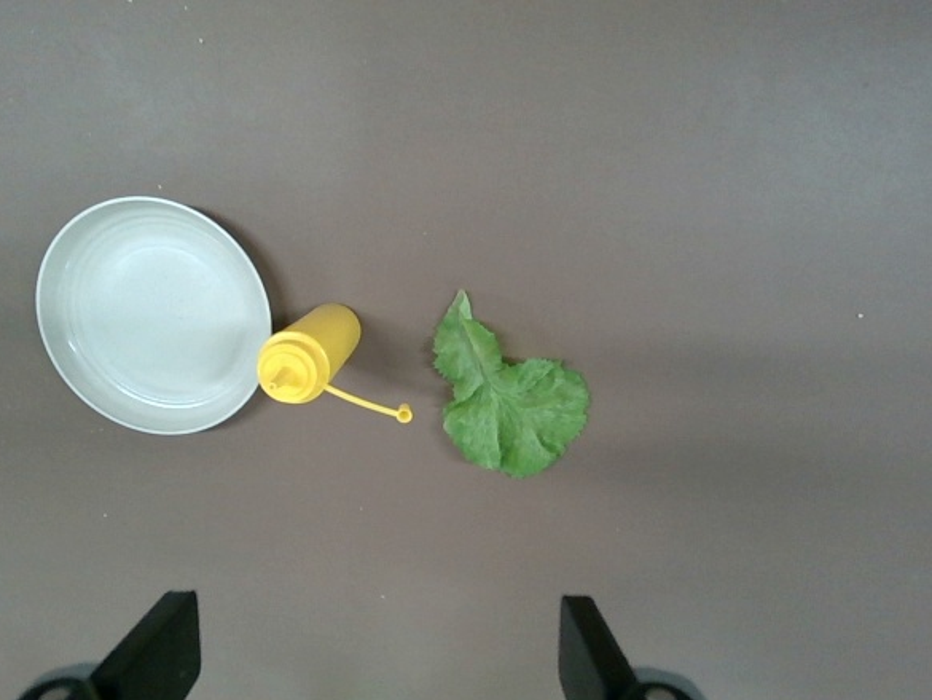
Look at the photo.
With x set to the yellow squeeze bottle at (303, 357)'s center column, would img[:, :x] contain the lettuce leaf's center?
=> No.
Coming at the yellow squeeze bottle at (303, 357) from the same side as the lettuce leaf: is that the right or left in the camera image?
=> Right.
